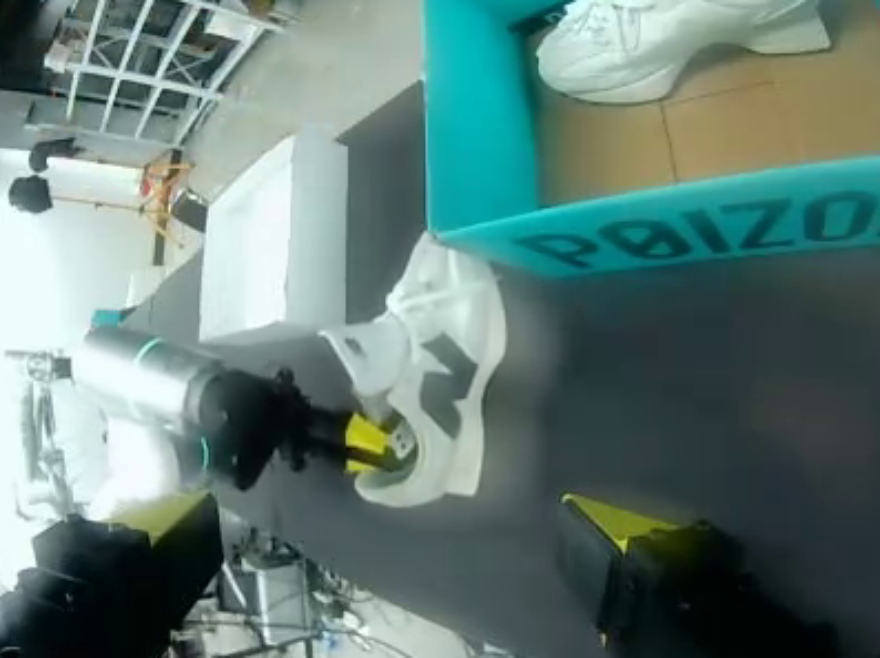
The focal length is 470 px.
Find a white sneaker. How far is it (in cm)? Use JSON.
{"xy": [426, 355], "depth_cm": 43.2}
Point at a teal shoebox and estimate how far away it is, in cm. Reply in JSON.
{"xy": [490, 207], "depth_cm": 36.7}
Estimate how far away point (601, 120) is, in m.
0.373
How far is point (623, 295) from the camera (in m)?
0.365
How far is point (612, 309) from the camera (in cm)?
37.2
